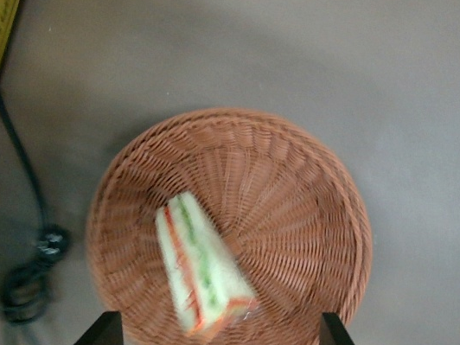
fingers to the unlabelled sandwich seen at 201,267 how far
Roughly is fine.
Approximately 14 cm.
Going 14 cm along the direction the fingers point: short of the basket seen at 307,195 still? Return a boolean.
True
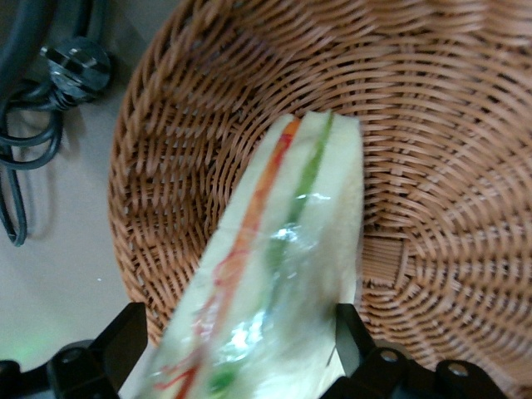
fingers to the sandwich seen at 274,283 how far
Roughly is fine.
Approximately 5 cm.
